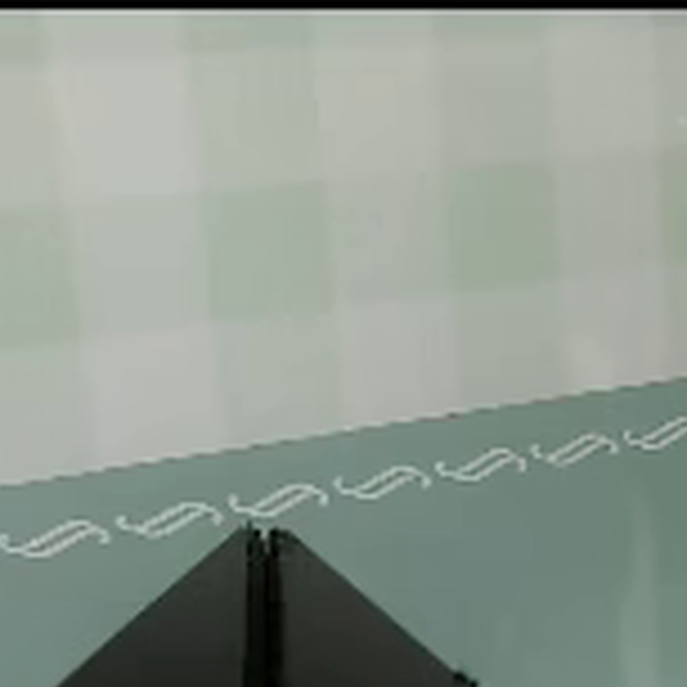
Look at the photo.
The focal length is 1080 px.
How far off is the spot at pixel [473, 446] from whoever took this picture? Measure in cm. Answer in JSON. Answer: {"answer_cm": 35.2}
What is the distance between the camera and the spot at pixel [330, 523]? Measure in cm. Answer in JSON. Answer: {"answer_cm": 33.7}
What's the depth of the spot at pixel [406, 69] in this frame? Measure in cm. Answer in JSON. Answer: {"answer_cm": 33.1}
Tell me the distance from the viewpoint to the spot at pixel [356, 397]. Measure in cm. Answer in JSON. Answer: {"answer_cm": 33.7}
How far does the spot at pixel [204, 473] lie from the point of view of this shot? Measure in cm. Answer in JSON. Answer: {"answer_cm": 32.3}
How far into the scene is the spot at pixel [204, 469], counting from the camera? Measure in cm. Answer in JSON. Answer: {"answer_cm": 32.3}
What's the z-distance of the spot at pixel [379, 563] from the camera? Measure in cm. Answer in JSON. Answer: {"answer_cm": 34.4}
